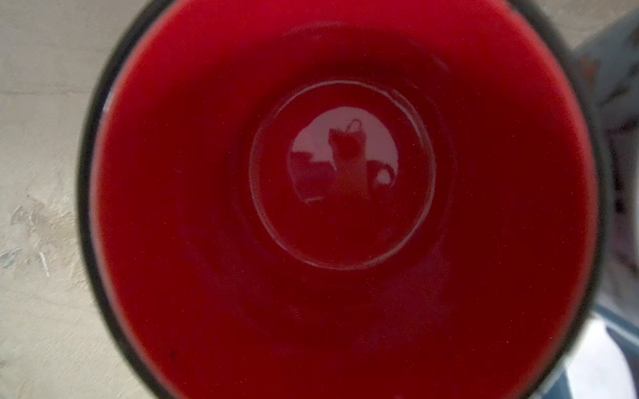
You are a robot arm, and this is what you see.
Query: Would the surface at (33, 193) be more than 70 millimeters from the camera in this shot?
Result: Yep
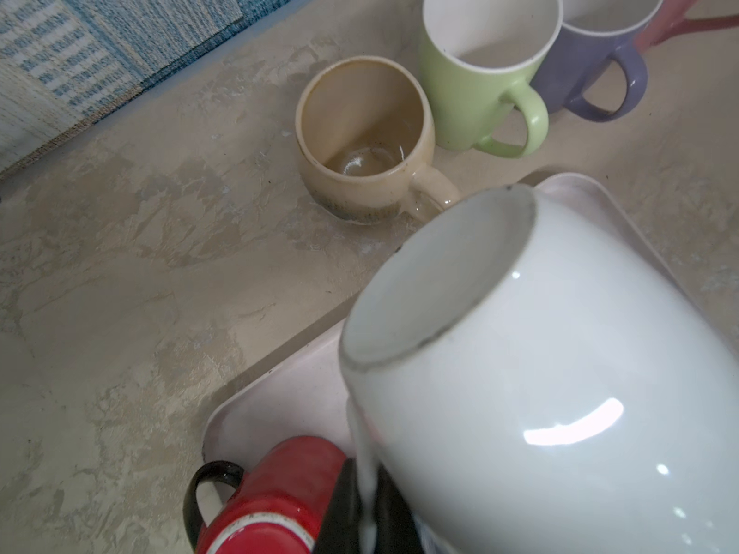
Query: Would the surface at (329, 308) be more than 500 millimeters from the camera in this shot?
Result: Nope
